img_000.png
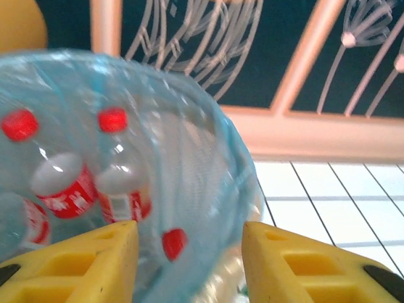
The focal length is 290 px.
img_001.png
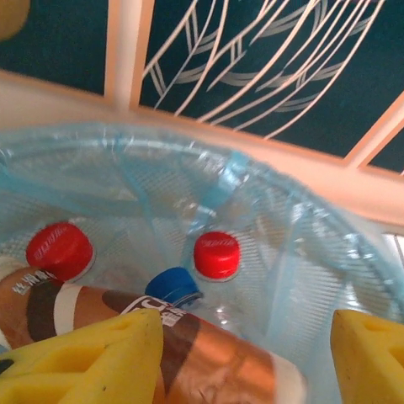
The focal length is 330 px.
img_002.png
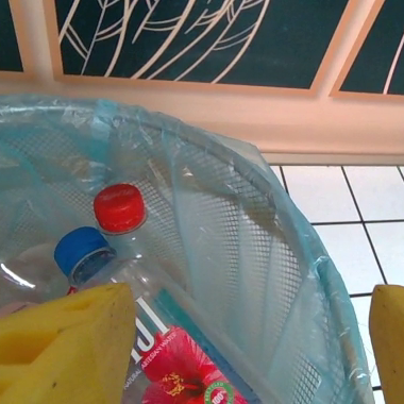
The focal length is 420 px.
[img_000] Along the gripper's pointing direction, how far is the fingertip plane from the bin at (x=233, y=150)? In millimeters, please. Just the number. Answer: 114
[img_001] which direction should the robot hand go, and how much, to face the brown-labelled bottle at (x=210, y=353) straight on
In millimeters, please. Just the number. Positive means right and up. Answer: (-13, -29)
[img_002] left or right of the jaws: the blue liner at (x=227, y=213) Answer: left
